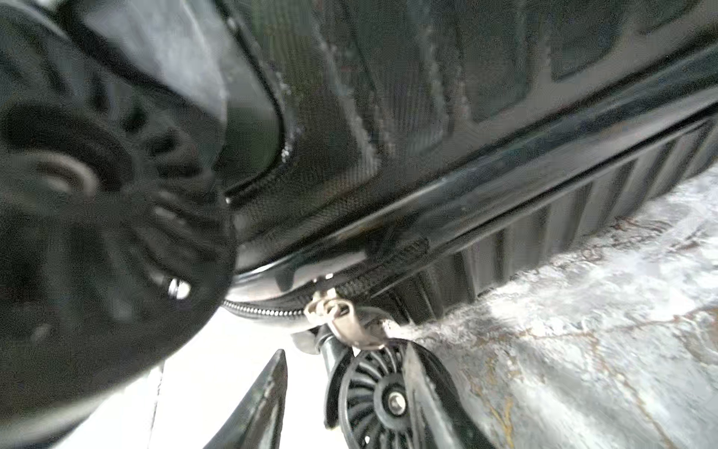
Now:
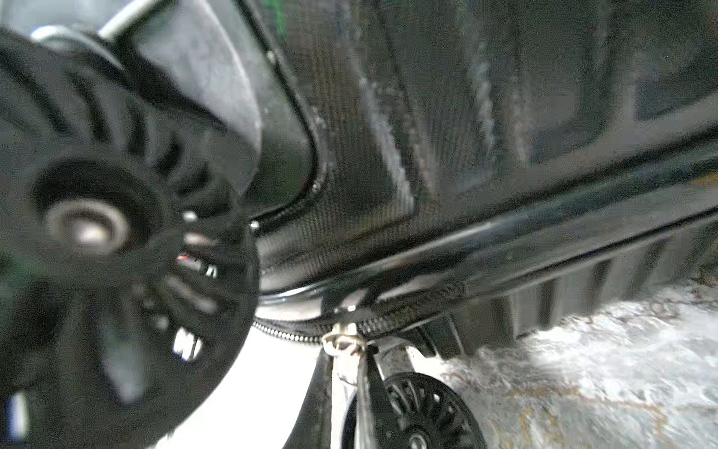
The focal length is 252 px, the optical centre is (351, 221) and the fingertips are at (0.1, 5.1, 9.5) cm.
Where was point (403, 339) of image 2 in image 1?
[377, 309]
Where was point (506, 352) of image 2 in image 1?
[471, 310]
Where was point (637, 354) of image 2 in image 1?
[574, 293]
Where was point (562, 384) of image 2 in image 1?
[518, 328]
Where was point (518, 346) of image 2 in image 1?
[480, 303]
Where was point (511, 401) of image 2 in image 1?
[478, 351]
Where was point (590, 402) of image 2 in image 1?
[541, 339]
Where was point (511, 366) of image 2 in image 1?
[476, 321]
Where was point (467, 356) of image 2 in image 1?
[437, 319]
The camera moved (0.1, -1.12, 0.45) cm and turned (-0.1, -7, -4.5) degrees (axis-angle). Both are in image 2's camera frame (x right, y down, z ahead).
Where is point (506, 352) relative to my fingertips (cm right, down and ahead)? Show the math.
Same point in image 1: (471, 310)
Lens distortion: small
Without the rotation = (471, 310) rotated by (0.1, 7, 4.5) degrees = (503, 327)
Shift in y = 327 - 352 = -25 px
Pixels from centre = 327 - 221 = 106 px
Depth = (focal length * move down - pixels from centre * move ahead) / shift = (252 * (-1.12) - 106 * 0.45) / (-25) = (-282.24 - 47.7) / (-25) = -329.94 / (-25) = 13.2 cm
Right of the camera ≈ 8.1 cm
Down from the camera ≈ 6.4 cm
Offset = (right, down, depth) - fingertips = (8.1, 6.4, 13.2) - (0.1, 5.1, 9.5) = (8.0, 1.3, 3.7) cm
Would the fingertips close on that exact spot? no
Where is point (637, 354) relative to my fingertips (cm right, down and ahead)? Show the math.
Same point in image 1: (574, 293)
Lens distortion: small, but non-square pixels can throw off triangulation
Depth by eye ≈ 11.7 cm
Right of the camera ≈ 13.3 cm
Down from the camera ≈ 5.8 cm
Offset = (right, down, depth) - fingertips = (13.3, 5.8, 11.7) - (0.1, 5.1, 9.5) = (13.2, 0.7, 2.2) cm
Would the fingertips close on that exact spot? no
